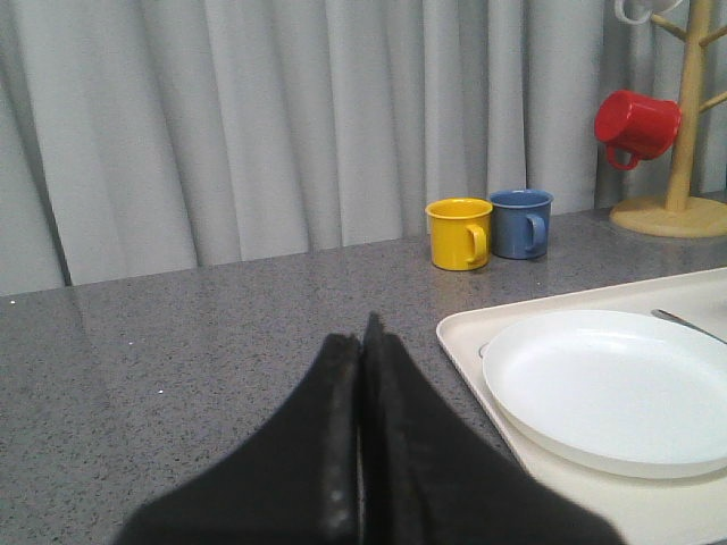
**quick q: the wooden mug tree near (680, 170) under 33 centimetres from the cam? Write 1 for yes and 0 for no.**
0

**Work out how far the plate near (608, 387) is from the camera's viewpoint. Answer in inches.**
17 inches

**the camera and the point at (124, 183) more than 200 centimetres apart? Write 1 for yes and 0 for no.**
0

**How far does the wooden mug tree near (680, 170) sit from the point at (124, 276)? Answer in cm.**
73 centimetres

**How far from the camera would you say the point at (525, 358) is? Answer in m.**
0.47 metres

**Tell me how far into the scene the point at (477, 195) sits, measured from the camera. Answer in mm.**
803 millimetres

